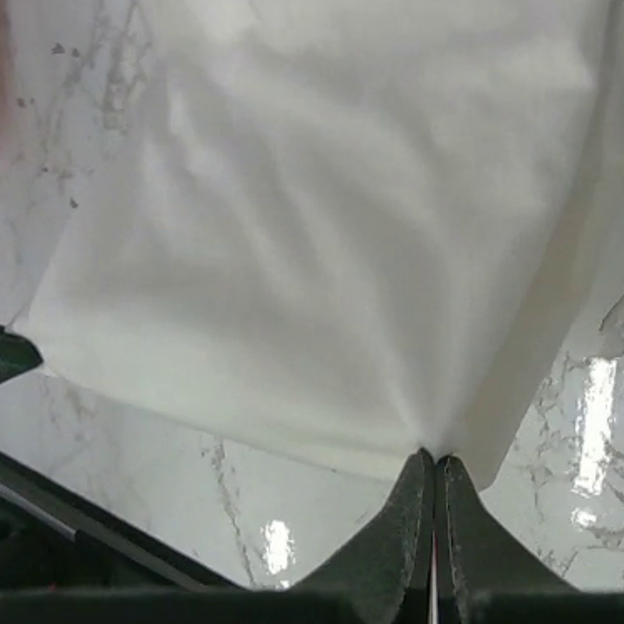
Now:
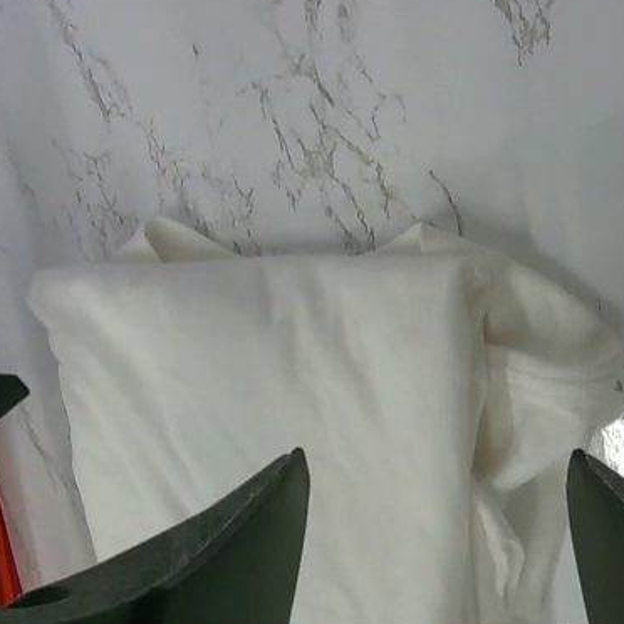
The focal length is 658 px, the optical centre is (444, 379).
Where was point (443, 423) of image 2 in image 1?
out of view
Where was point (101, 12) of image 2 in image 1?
out of view
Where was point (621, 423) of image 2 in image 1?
out of view
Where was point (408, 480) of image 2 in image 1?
out of view
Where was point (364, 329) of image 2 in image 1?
out of view
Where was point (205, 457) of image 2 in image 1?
out of view
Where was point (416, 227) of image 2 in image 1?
out of view
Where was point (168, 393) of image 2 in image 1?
out of view
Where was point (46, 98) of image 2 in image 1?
out of view
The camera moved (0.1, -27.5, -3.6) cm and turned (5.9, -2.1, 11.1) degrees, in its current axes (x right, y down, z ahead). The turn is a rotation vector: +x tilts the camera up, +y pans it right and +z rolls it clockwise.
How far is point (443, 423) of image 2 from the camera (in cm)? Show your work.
Match in image 1: out of view, so can't triangulate
Estimated depth ≈ 20.1 cm
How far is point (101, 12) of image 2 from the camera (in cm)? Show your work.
Match in image 1: out of view, so can't triangulate
Estimated depth ≈ 30.2 cm
